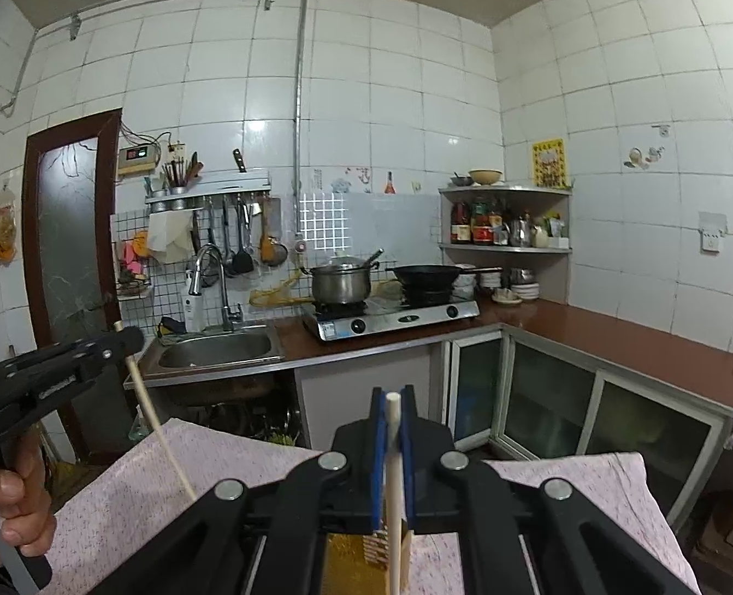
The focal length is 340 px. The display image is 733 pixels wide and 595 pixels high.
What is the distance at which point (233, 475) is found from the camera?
0.531m

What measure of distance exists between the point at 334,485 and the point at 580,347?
1.262 metres

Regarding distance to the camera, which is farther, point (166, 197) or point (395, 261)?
point (395, 261)

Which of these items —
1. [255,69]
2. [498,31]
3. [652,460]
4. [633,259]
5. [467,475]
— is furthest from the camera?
[498,31]

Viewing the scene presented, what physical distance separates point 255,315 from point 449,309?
889mm

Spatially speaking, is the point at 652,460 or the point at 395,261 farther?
the point at 395,261

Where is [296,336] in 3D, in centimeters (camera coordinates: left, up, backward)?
(28.3, -15.6, -133.7)

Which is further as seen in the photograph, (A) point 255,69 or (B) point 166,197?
(A) point 255,69

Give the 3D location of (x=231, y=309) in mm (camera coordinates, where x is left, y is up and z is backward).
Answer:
(614, -50, -1445)

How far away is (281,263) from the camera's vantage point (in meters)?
1.557

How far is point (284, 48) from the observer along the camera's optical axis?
1.368m

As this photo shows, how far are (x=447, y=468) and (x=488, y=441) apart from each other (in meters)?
1.727

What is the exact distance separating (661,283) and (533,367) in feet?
2.483

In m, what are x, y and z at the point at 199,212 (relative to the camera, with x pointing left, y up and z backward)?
(0.759, 0.385, -1.357)

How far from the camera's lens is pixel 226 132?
1.374 metres

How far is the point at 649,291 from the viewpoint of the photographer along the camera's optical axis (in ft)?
3.815

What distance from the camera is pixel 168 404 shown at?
1.030 meters

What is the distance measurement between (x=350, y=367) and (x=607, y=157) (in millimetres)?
1600

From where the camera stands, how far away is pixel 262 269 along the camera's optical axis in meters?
1.521

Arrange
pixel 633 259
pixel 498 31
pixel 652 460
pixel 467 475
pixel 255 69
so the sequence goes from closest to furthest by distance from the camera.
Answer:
pixel 467 475 → pixel 652 460 → pixel 633 259 → pixel 255 69 → pixel 498 31

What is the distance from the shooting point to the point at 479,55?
5.816 feet

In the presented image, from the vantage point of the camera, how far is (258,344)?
1.268 metres

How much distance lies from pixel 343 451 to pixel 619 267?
1766mm
